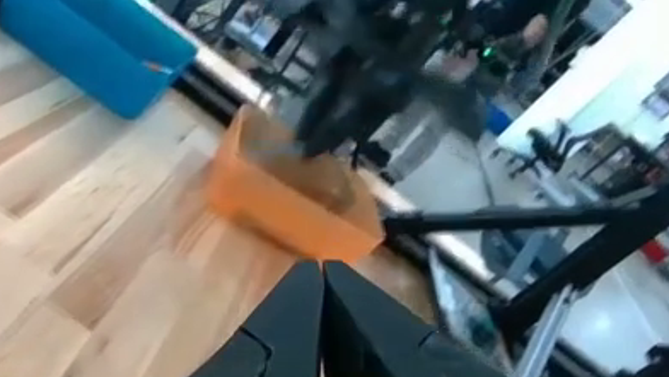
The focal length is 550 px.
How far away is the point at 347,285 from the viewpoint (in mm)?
92

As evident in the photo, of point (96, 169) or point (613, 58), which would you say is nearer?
point (96, 169)

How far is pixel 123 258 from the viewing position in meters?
0.416

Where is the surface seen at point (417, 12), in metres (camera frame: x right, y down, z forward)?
(0.065, -0.140, 0.451)

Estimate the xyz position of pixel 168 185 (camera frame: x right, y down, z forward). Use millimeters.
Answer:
(-161, -3, 521)

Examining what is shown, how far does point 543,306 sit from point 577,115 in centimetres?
443.3

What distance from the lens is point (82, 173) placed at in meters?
0.453

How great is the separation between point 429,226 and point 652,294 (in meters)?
4.725

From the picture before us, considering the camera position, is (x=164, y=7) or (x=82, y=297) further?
(x=164, y=7)

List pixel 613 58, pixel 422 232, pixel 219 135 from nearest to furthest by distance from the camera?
pixel 219 135, pixel 422 232, pixel 613 58

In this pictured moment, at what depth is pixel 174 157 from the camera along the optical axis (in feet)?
1.844

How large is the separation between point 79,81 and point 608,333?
378.4 centimetres

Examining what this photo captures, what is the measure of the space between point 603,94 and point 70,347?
4975 millimetres

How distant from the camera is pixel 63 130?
0.476 metres

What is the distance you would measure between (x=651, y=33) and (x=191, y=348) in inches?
193.28

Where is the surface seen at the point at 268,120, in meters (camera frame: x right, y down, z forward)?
(-0.075, -0.076, 0.617)

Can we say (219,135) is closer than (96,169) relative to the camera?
No

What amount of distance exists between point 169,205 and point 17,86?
0.176 m

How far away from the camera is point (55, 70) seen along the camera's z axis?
53.3 cm

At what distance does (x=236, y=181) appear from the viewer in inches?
20.72

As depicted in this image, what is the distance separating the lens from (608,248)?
0.703 meters

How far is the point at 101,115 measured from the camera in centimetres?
53.1

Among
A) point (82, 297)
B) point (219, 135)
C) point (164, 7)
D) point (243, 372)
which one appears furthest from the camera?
point (164, 7)
